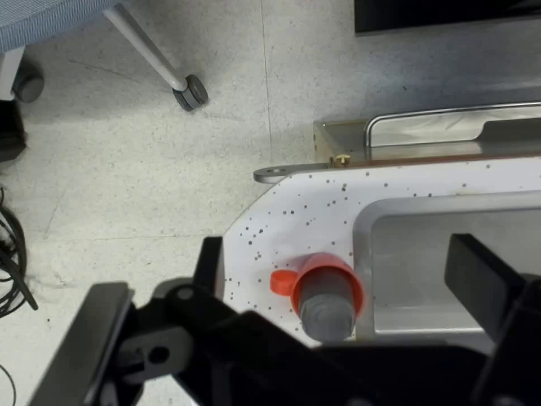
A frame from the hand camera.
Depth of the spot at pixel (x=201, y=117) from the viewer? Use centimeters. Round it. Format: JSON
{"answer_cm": 90}
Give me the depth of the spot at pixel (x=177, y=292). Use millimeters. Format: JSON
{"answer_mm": 112}
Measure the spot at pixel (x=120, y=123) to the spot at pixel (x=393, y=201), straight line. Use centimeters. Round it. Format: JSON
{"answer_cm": 74}
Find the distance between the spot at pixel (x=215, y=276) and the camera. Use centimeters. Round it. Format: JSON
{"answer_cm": 13}
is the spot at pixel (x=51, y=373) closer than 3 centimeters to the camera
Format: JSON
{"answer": false}
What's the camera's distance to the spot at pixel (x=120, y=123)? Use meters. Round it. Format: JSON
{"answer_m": 0.92}
